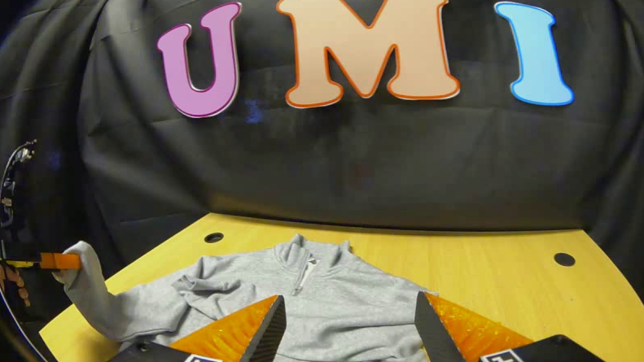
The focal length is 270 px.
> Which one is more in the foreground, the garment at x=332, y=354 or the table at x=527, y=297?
That's the garment.
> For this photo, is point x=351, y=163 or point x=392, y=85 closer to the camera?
Point x=392, y=85 is nearer.
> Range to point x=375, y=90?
About 501 mm.
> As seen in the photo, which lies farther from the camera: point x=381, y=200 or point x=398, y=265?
Point x=381, y=200, by depth.
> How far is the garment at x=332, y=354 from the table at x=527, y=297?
It comes to 345 mm.
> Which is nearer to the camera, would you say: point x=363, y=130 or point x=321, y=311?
Pretty sure it's point x=321, y=311.
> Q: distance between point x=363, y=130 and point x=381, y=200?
Around 187 mm, point to point.
